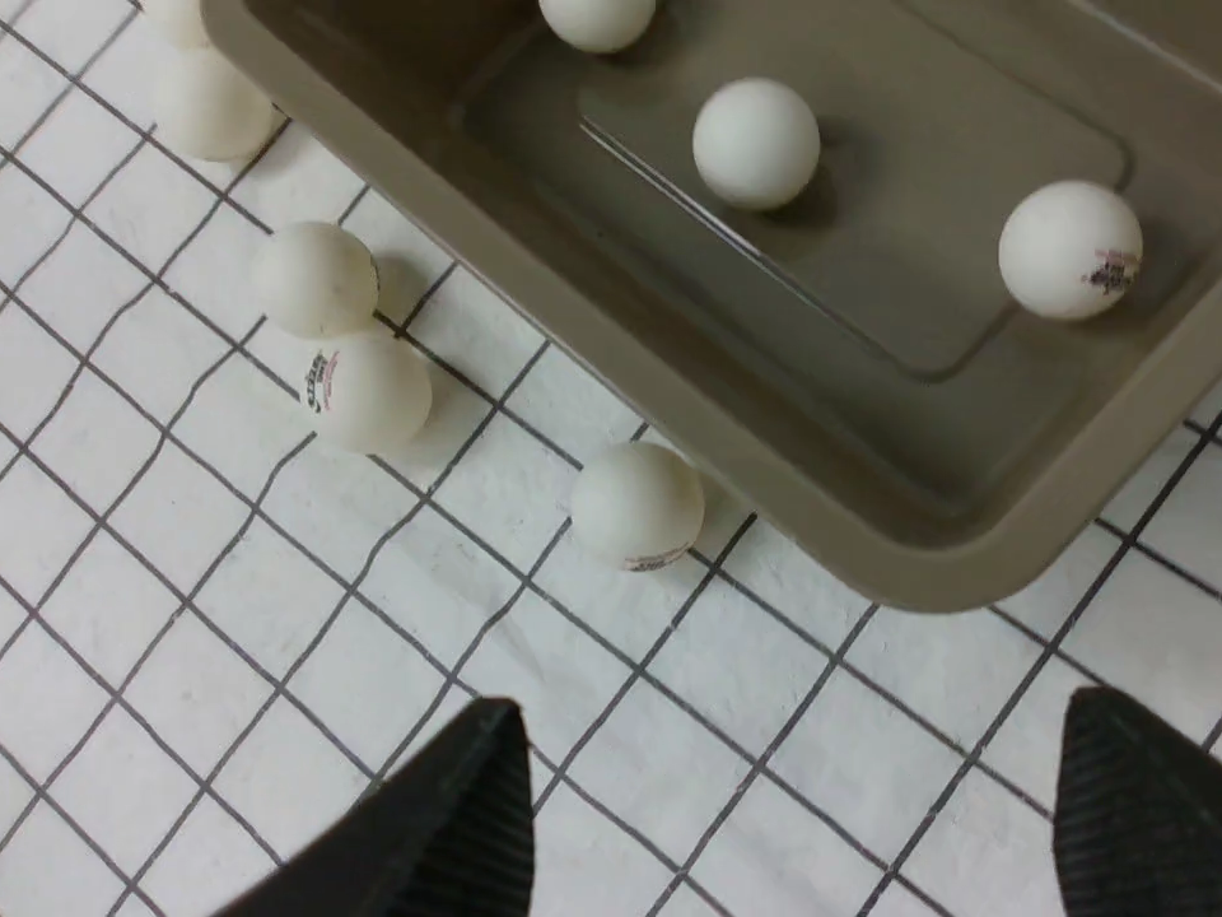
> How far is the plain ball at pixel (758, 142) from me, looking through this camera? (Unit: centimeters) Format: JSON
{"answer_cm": 35.8}
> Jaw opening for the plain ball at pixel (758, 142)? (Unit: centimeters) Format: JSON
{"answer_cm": 4.0}
